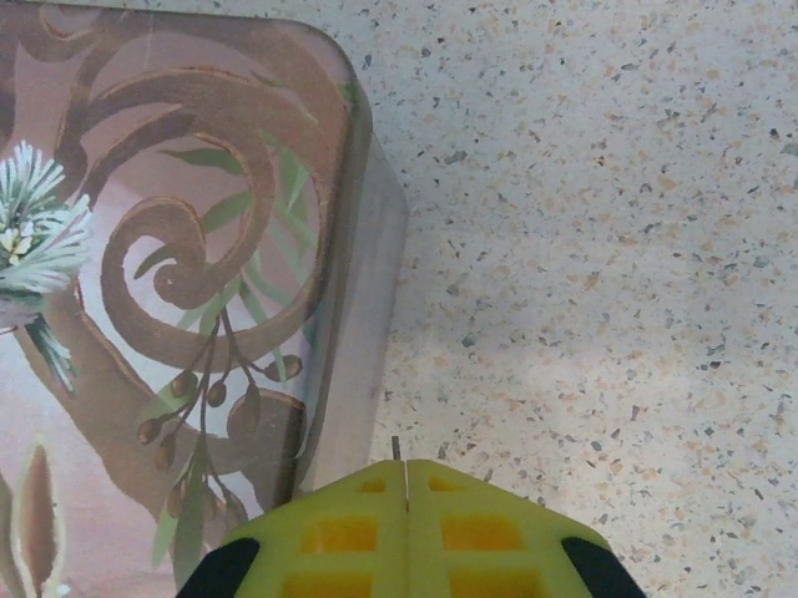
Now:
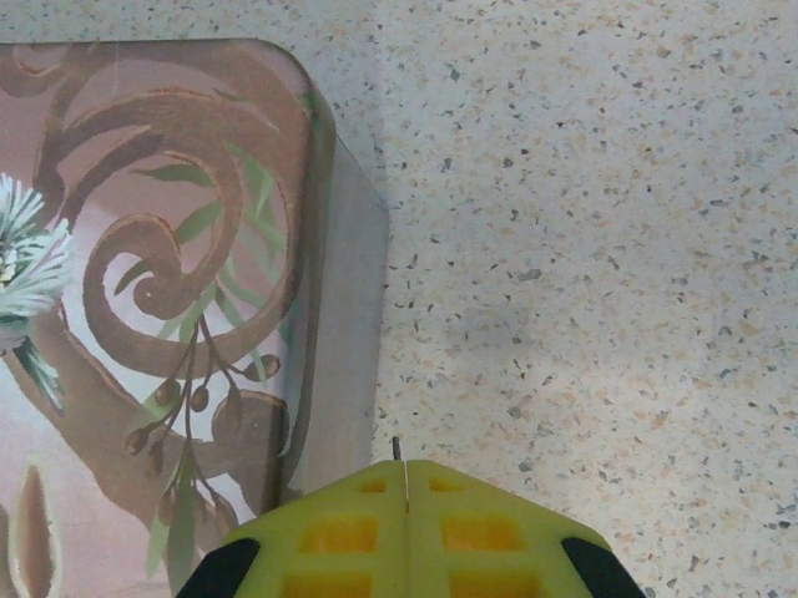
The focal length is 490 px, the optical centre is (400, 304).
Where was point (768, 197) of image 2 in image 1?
[675, 55]
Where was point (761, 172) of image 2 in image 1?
[666, 32]
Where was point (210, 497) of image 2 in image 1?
moved
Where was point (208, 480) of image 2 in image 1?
moved
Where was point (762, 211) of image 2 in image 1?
[671, 69]
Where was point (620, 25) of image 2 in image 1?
out of view
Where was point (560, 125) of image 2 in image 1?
[472, 10]
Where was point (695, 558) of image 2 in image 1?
[636, 408]
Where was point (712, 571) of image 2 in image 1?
[652, 417]
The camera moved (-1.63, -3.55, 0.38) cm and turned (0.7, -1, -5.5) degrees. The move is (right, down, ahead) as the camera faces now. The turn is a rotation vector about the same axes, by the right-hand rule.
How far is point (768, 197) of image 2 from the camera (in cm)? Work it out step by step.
Same point in image 1: (675, 55)
Lens distortion: small
With the camera's turn undone = (675, 55) rotated by (-0.7, 1, 5.5) degrees = (707, 88)
Parallax in y = 88 − 197 = -109 px
Pixels from centre = 88 − 304 = -216 px
Depth = (focal length × move down − pixels from centre × move ahead) ÷ parallax = (490 × (-3.55) − (-216) × 0.38) ÷ (-109) = (-1739.5 − (-82.08)) ÷ (-109) = -1657.42 ÷ (-109) = 15.2 cm
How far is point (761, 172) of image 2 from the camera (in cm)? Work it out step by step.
Same point in image 1: (666, 32)
Lens distortion: small
With the camera's turn undone = (666, 32) rotated by (-0.7, 1, 5.5) degrees = (700, 64)
Parallax in y = 64 − 172 = -108 px
Pixels from centre = 64 − 304 = -240 px
Depth = (focal length × move down − pixels from centre × move ahead) ÷ parallax = (490 × (-3.55) − (-240) × 0.38) ÷ (-108) = (-1739.5 − (-91.2)) ÷ (-108) = -1648.3 ÷ (-108) = 15.3 cm
